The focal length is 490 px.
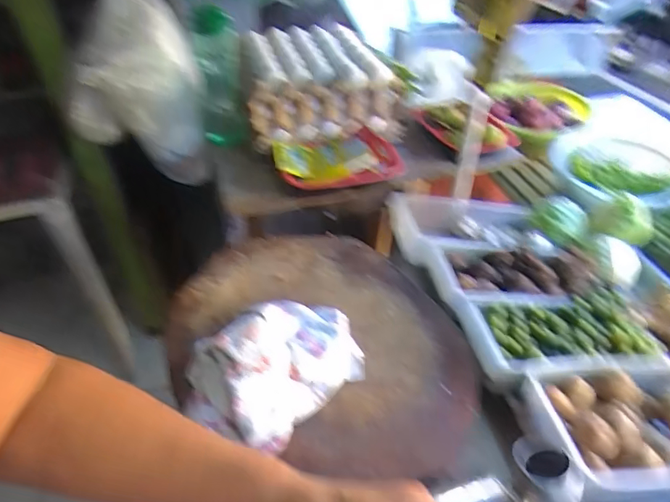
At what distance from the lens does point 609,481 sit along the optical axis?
1.769 feet

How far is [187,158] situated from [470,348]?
669 mm

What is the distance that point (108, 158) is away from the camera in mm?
1207

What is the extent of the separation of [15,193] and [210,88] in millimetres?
487

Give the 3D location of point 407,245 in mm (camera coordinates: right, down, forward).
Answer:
(131, -11, 888)

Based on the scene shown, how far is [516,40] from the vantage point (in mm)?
1289

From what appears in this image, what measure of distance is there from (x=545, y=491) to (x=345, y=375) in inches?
10.59

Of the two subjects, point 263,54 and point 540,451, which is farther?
point 263,54

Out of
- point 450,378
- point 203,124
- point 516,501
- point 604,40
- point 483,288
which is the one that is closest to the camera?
point 516,501

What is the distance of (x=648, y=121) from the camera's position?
1255mm

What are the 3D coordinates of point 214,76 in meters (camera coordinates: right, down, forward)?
(-0.233, -0.337, 0.950)

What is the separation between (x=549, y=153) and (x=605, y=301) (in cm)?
51.3

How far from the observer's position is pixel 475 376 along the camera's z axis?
0.66m

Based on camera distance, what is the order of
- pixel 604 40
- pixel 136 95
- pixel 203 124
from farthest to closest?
pixel 604 40, pixel 203 124, pixel 136 95

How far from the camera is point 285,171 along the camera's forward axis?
0.89 metres

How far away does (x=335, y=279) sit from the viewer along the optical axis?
2.627ft

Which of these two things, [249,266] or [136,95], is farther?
[136,95]

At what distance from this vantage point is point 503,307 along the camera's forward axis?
0.73 metres

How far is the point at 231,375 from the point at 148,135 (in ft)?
1.97

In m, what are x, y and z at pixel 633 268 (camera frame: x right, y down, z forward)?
(0.524, 0.031, 0.865)

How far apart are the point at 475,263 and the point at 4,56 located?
125.3 centimetres

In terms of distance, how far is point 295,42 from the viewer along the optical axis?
104.6cm

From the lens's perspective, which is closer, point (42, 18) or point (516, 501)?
point (516, 501)
